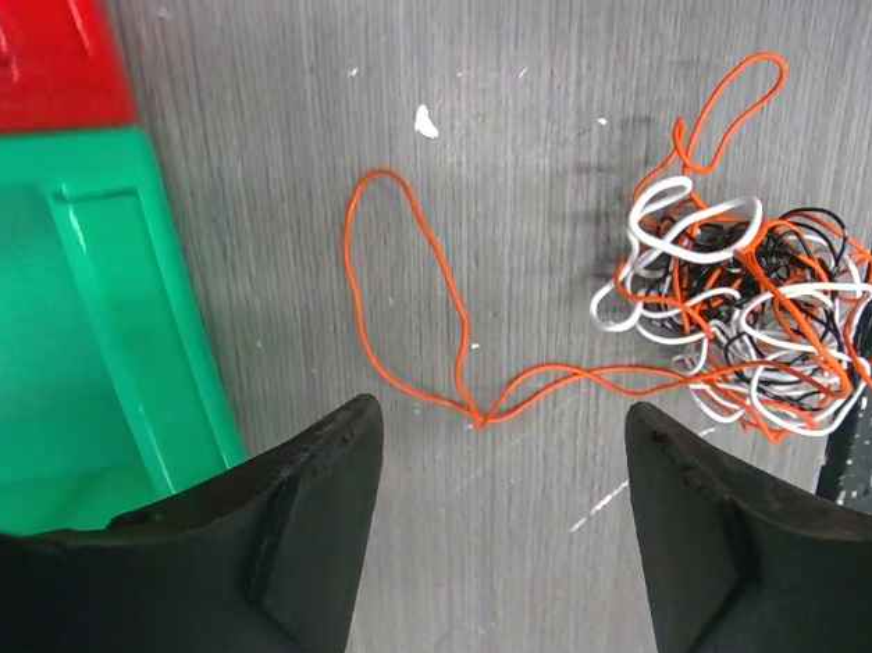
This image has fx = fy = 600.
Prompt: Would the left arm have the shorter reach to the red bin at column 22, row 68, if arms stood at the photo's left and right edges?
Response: yes

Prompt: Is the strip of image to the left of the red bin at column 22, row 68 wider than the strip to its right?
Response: no

